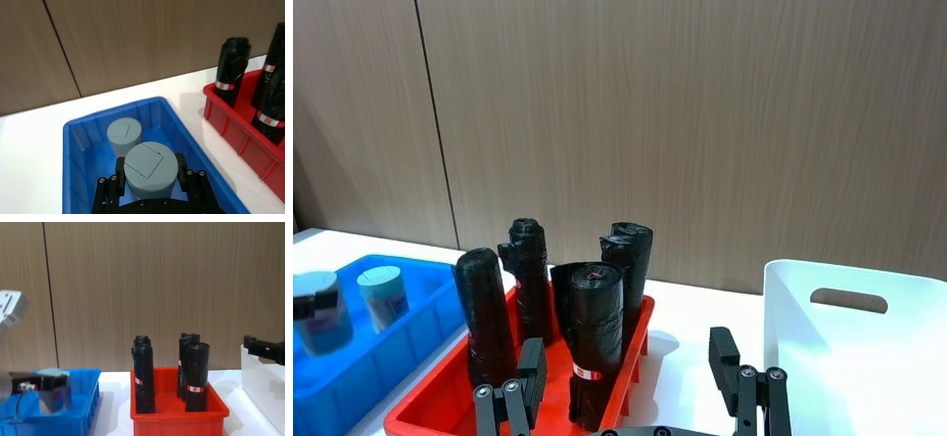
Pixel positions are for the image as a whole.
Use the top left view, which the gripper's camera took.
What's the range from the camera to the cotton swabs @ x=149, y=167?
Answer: 16 centimeters.
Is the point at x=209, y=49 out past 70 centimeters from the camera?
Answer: No.
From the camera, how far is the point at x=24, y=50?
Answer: 36 centimeters.
